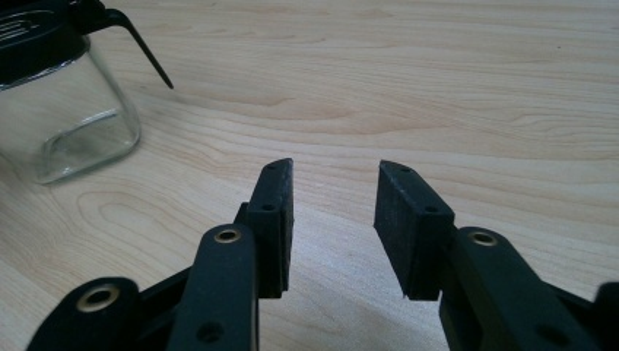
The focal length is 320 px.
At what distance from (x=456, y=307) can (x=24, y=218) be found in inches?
9.48

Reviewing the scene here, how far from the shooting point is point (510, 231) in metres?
0.15

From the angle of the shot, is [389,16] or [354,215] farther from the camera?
[389,16]

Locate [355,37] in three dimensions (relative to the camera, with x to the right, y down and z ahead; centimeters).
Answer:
(4.4, -13.0, 29.9)

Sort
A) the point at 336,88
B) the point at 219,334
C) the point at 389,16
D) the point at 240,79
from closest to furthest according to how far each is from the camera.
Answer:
the point at 219,334 → the point at 336,88 → the point at 240,79 → the point at 389,16

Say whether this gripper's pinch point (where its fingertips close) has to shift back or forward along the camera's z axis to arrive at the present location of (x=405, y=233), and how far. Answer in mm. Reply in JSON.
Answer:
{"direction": "back", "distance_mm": 32}

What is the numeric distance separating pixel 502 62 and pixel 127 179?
0.934 ft

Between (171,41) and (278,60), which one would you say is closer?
(278,60)

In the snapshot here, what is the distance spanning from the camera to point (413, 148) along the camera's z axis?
0.19 m

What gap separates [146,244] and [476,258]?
0.16 metres

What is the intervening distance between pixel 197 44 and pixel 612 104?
13.58 inches

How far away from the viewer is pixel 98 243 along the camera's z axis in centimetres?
17.4

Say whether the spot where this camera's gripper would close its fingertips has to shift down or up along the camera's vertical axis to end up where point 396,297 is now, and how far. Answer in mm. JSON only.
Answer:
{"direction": "down", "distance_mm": 46}

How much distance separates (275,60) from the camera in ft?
0.94

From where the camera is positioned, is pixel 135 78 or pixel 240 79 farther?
pixel 135 78

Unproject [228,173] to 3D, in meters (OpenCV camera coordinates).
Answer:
(-0.050, -0.001, 0.198)

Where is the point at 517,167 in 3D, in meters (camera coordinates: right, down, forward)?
(0.115, -0.004, 0.174)

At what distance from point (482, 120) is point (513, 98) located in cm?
3.3

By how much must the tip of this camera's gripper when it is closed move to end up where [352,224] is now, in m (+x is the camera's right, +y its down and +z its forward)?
(0.013, 0.019, 0.050)

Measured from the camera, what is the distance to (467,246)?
0.217ft

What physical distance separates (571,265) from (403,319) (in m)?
0.08

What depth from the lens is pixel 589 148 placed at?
0.18 metres

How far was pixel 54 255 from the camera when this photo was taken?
0.17 metres

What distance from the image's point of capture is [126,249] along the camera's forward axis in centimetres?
16.9

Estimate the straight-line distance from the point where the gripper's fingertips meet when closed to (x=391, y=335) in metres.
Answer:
0.06

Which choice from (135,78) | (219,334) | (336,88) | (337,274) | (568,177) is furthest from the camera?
(135,78)

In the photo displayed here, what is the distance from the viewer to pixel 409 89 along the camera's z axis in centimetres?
23.3
